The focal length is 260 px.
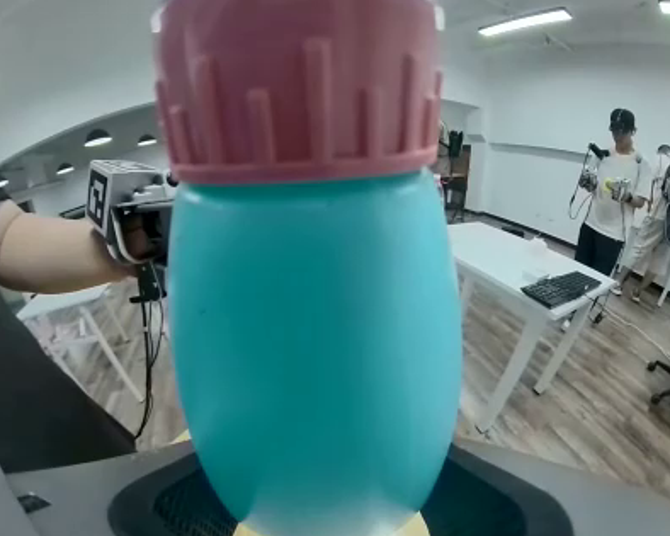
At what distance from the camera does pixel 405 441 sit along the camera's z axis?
4.8 centimetres

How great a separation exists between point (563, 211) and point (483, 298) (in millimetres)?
3298

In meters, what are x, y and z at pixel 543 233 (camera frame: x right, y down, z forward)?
(4.037, -0.759, 4.239)

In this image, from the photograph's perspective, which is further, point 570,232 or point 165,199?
point 570,232

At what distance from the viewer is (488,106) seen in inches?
180.07

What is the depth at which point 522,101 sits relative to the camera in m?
3.815

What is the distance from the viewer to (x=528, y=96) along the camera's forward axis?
3683mm

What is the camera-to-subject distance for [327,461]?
0.045m

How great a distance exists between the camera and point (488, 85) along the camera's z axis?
4.377 m

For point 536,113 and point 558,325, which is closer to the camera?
point 558,325

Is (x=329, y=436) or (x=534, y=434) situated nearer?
(x=329, y=436)

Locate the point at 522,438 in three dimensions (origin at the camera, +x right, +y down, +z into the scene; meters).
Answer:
(1.013, 0.877, 1.008)

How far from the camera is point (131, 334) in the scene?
6.444 feet

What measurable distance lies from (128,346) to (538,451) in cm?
302.0

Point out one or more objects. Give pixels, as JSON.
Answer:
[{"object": "pink collar", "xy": [300, 67]}, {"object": "bottle", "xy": [303, 325]}]

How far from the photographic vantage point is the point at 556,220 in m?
3.894

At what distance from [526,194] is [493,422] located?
4965 mm
